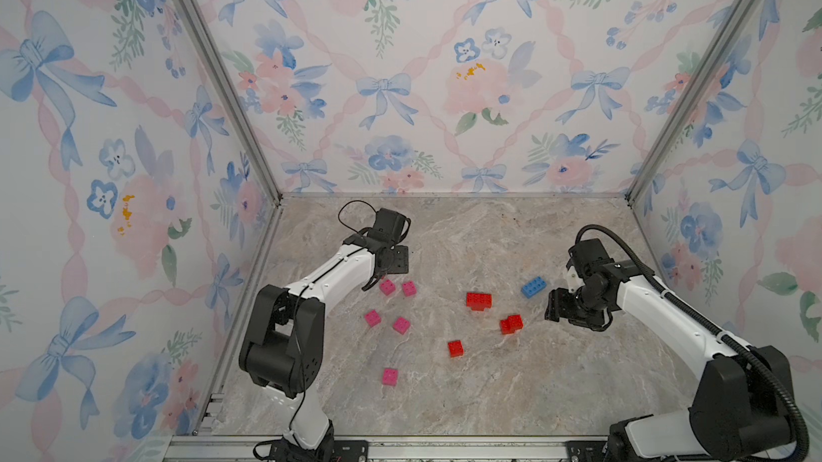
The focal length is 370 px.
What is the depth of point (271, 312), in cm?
49.2
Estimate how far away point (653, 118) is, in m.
1.046
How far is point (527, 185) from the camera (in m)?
1.248
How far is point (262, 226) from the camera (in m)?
1.203
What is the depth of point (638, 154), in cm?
114.6
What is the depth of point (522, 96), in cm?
99.9
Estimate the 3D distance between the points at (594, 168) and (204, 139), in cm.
110.1
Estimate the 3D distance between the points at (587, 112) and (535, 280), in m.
0.487
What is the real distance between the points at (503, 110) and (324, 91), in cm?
48.5
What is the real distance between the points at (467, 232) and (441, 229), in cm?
8.0
